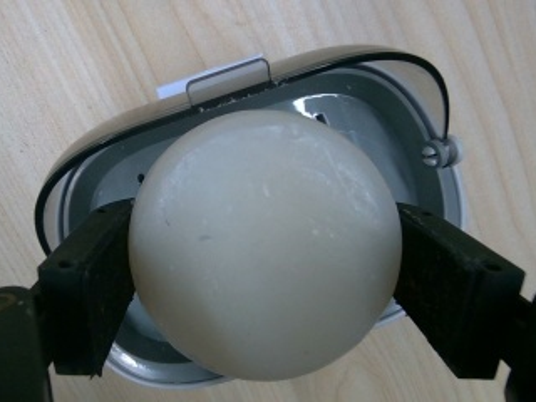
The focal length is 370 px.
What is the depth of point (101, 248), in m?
0.072
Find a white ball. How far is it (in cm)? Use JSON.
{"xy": [265, 228], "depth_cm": 7.6}
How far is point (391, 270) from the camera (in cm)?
8.2
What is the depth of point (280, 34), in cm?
15.0
